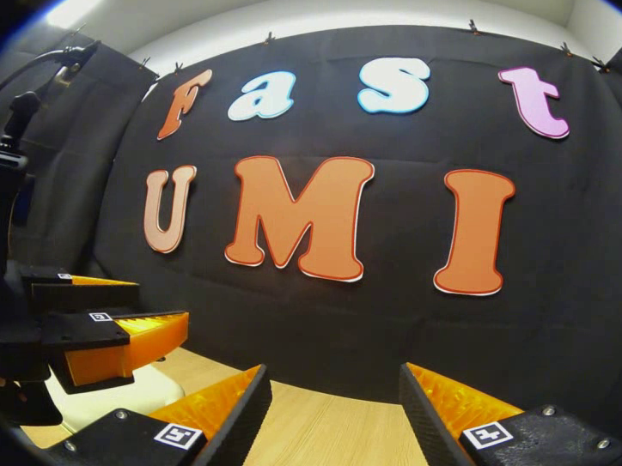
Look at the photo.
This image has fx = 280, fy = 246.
camera-to-spot at pixel (405, 343) distance: 20.6 inches.
camera-to-spot at pixel (420, 337) distance: 20.1 inches.
camera-to-spot at pixel (527, 82) distance: 16.6 inches.
camera-to-spot at pixel (315, 282) distance: 23.5 inches.
camera-to-spot at pixel (389, 450) distance: 14.3 inches.
camera-to-spot at pixel (205, 273) distance: 28.4 inches.
the spot at pixel (288, 274) depth from viewpoint: 24.6 inches.
